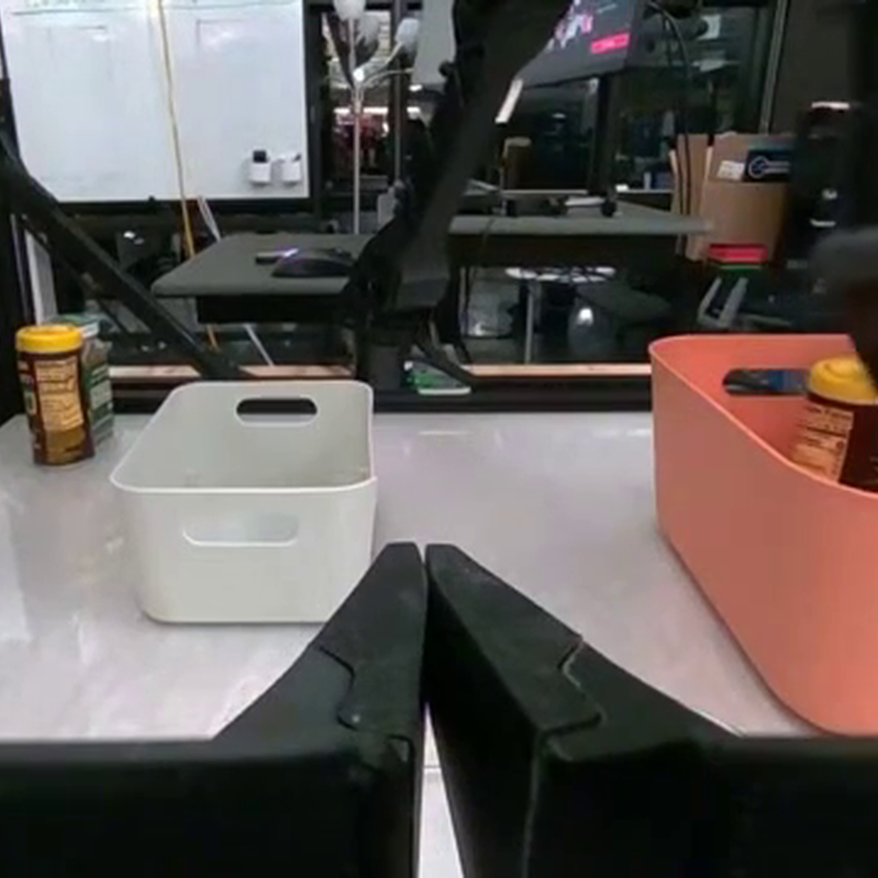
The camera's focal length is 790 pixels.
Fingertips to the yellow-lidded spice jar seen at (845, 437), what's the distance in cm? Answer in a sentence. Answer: From the fingertips, the distance to the yellow-lidded spice jar seen at (845, 437) comes to 40.7 cm.
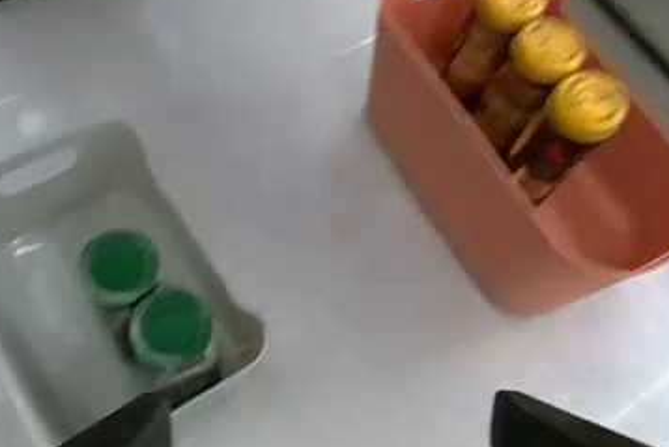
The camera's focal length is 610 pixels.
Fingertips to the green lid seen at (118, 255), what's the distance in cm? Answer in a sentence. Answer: From the fingertips, the distance to the green lid seen at (118, 255) comes to 26.1 cm.
